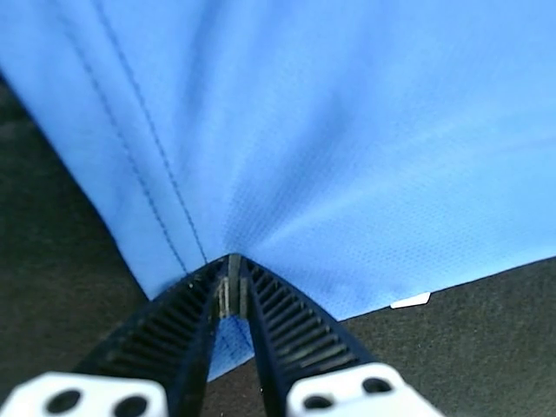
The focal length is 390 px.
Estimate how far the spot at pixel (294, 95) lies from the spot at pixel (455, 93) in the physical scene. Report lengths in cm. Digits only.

5.1

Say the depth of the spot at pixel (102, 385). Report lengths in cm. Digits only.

7.2

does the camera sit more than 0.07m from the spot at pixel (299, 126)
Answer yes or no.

yes

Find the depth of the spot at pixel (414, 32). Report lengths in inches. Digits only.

4.5

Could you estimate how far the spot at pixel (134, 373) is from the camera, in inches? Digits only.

3.1

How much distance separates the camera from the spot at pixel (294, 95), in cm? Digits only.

11.3

